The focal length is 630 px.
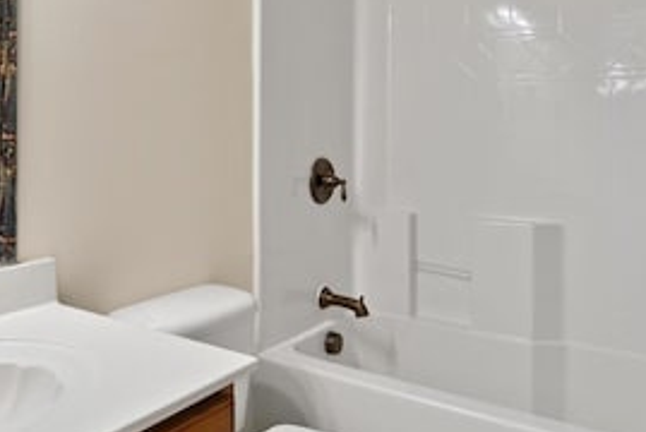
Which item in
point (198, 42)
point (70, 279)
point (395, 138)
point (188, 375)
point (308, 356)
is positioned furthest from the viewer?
point (395, 138)

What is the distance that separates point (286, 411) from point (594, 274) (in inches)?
43.2

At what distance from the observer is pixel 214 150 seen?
178 cm

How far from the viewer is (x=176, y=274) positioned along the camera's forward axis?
1.67 m

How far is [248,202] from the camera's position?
6.38ft

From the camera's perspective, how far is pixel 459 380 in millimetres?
2392

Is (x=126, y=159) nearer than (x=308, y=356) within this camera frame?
Yes

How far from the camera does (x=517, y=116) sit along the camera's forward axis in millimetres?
2310

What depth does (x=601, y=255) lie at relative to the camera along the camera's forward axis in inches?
88.4

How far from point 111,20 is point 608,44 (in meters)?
1.60

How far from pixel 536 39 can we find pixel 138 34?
142 centimetres

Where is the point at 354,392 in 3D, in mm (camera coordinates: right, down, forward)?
(63, 479, 1837)

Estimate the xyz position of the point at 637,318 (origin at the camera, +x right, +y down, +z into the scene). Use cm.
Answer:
(94, 30, 221)

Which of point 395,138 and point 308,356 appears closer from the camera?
point 308,356

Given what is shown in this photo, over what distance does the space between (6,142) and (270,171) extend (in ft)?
3.11

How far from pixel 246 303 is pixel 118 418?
87cm

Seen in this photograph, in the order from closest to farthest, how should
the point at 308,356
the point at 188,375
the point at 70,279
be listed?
the point at 188,375 < the point at 70,279 < the point at 308,356

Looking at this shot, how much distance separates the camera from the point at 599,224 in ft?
7.35

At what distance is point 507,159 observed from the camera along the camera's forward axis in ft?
7.68

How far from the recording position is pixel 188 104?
1662 millimetres

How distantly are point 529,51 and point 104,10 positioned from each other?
59.2 inches

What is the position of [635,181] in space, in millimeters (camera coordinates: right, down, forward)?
(942, -125, 2176)

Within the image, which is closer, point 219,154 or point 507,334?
point 219,154
